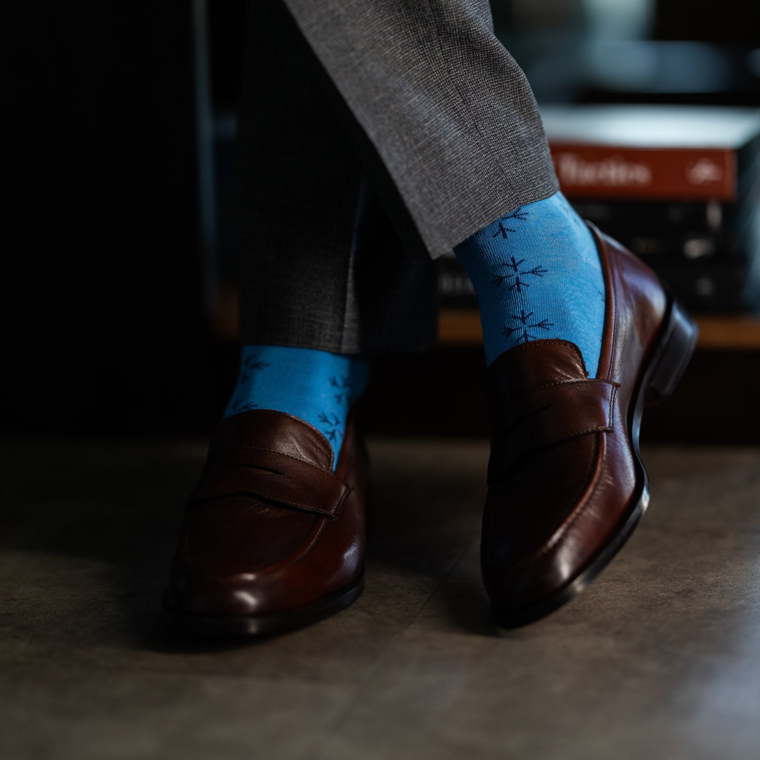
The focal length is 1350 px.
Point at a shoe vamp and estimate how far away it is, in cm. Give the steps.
Pixel: (243, 534)
Edges: (184, 540), (313, 525)
Size in the image = sqrt((313 - 184)^2 + (540 - 525)^2) = 130 px
Real size ≈ 6.5 cm
Distance from the camera = focal length * real size / size in the image = 1350 * 6.5 / 130 = 67.5 cm
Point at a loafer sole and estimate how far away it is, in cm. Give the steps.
Pixel: (644, 391)
Edges: (533, 622), (690, 318)
Size in the image = sqrt((690 - 533)^2 + (622 - 318)^2) = 342 px
Real size ≈ 19.0 cm
Distance from the camera = focal length * real size / size in the image = 1350 * 19.0 / 342 = 75.0 cm
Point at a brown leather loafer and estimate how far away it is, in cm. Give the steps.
Pixel: (574, 444)
Edges: (505, 626), (641, 264)
Size in the image = sqrt((641 - 505)^2 + (626 - 264)^2) = 387 px
Real size ≈ 19.4 cm
Distance from the camera = focal length * real size / size in the image = 1350 * 19.4 / 387 = 67.7 cm
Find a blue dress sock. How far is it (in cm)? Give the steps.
Pixel: (538, 279)
Edges: (506, 213), (590, 376)
Size in the image = sqrt((590 - 506)^2 + (376 - 213)^2) = 183 px
Real size ≈ 9.8 cm
Distance from the camera = focal length * real size / size in the image = 1350 * 9.8 / 183 = 72.3 cm
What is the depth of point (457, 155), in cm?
68.0
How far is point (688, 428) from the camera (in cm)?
99.8
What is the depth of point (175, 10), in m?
0.943
